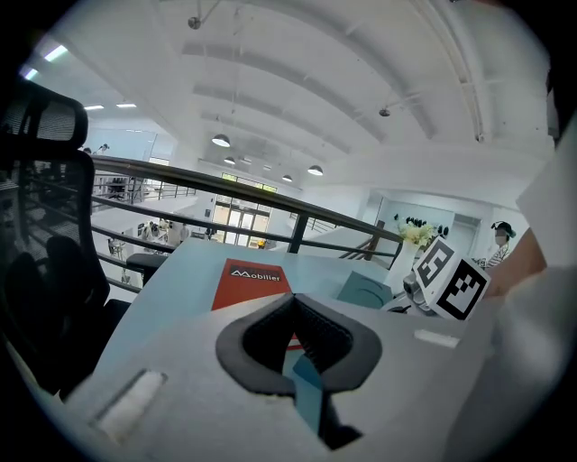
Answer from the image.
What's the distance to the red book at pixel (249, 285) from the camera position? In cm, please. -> About 29.0 centimeters from the camera.
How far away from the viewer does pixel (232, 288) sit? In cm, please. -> Its depth is about 26.3 centimeters.
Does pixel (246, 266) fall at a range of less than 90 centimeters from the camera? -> Yep.
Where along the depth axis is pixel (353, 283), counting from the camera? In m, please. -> Estimated at 0.378 meters.
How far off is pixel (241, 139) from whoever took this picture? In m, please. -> Depth: 5.054 meters.
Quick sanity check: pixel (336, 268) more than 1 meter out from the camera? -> Nope.
